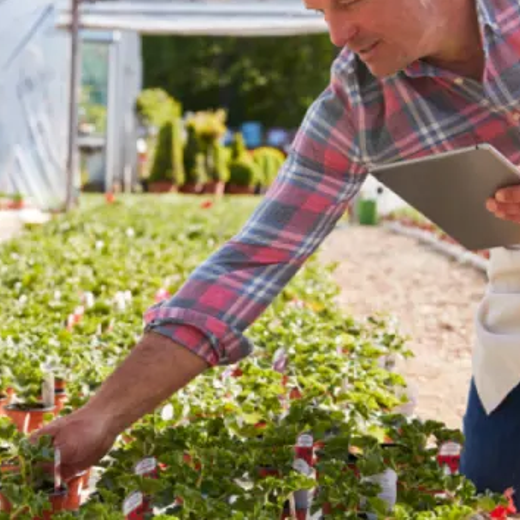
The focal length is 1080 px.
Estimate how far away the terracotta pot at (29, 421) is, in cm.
259.4
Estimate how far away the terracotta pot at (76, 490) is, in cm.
201.6
